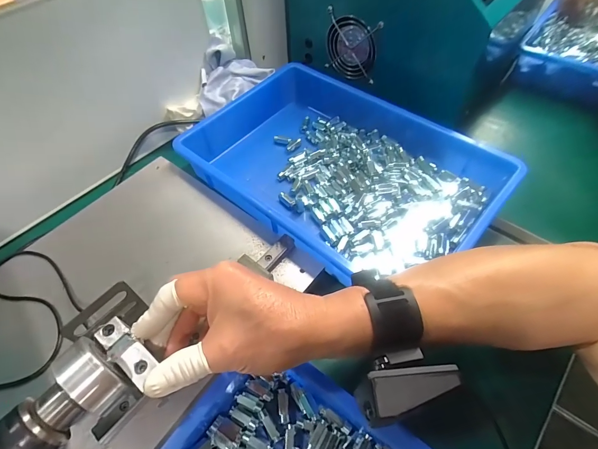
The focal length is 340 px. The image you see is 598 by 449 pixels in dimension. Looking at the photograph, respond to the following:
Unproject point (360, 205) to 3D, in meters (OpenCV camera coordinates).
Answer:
(0.075, -0.024, 0.420)

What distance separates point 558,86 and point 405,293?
0.539m

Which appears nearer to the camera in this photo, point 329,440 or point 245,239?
point 329,440

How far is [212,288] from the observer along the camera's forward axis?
0.232 metres

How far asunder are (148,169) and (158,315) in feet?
0.914

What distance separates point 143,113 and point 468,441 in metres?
0.557

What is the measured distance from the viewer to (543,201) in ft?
1.942

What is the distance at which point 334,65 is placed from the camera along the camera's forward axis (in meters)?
0.521

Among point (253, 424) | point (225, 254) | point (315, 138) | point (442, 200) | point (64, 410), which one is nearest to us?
point (64, 410)

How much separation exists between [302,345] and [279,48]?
52.9 cm

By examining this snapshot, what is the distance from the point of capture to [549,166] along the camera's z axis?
0.583 m

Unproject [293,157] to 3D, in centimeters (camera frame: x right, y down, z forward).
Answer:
(-0.9, -9.7, 48.6)

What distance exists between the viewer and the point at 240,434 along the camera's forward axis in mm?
287

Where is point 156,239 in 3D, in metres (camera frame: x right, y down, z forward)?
(-0.169, 0.017, 0.392)

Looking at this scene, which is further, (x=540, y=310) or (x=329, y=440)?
(x=329, y=440)

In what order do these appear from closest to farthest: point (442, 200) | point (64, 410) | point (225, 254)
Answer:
point (64, 410) < point (225, 254) < point (442, 200)

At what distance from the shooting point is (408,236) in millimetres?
404

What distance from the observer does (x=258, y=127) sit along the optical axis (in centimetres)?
52.6

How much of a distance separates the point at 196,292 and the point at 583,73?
649 mm

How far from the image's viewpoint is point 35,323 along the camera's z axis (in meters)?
0.335

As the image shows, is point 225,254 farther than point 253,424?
Yes

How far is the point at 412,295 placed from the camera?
239mm

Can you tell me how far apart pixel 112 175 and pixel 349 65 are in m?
0.385
